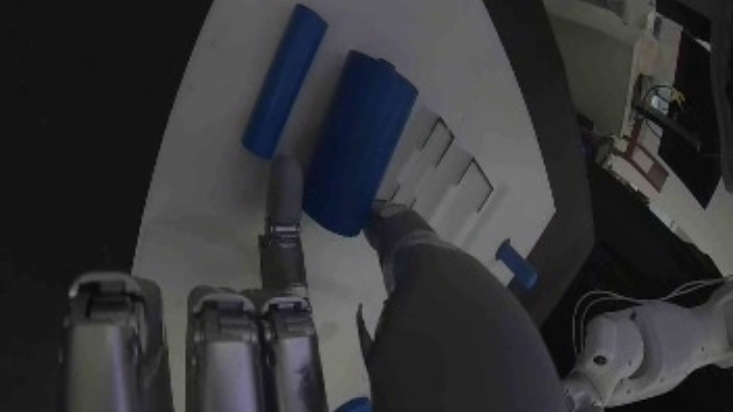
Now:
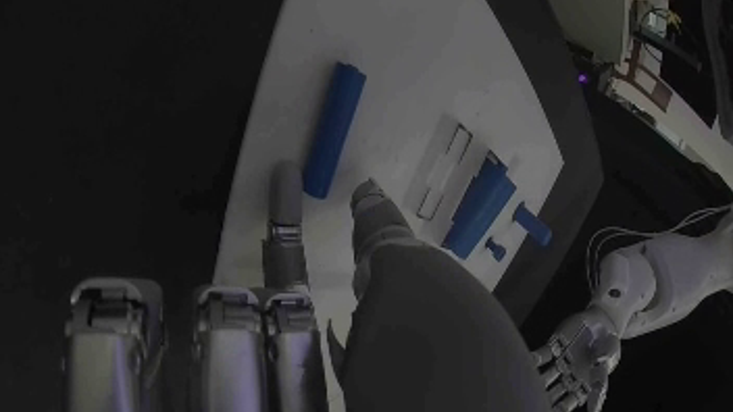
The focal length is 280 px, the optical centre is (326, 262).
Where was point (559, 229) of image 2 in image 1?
[545, 277]
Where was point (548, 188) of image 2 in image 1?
[538, 233]
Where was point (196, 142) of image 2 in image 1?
[136, 67]
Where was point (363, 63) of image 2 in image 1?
[329, 16]
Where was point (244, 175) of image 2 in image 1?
[182, 116]
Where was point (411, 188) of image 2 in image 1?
hidden
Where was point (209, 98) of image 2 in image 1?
[155, 22]
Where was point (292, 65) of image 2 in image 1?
[248, 3]
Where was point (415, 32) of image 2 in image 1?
[396, 3]
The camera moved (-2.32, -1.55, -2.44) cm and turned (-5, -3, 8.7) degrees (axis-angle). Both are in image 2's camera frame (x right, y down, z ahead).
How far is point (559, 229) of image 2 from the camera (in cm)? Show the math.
In image 1: (545, 277)
Lens distortion: too large to triangulate
Depth by eye: about 41.7 cm
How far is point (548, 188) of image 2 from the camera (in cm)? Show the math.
In image 1: (538, 233)
Lens distortion: too large to triangulate
Depth by eye: about 29.6 cm
